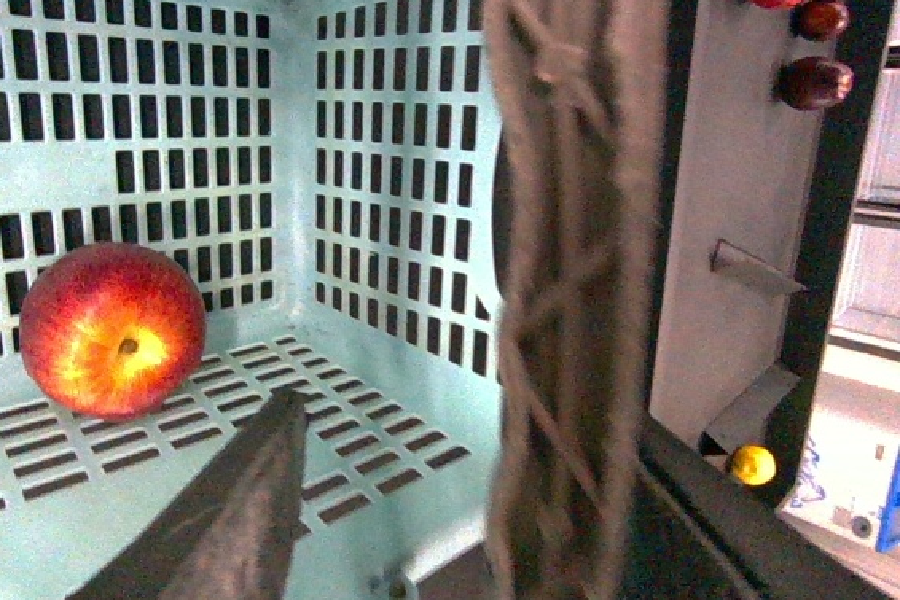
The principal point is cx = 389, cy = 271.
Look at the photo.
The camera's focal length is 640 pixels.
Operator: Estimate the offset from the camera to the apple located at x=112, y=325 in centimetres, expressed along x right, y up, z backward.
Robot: [-11.7, -2.4, -26.9]
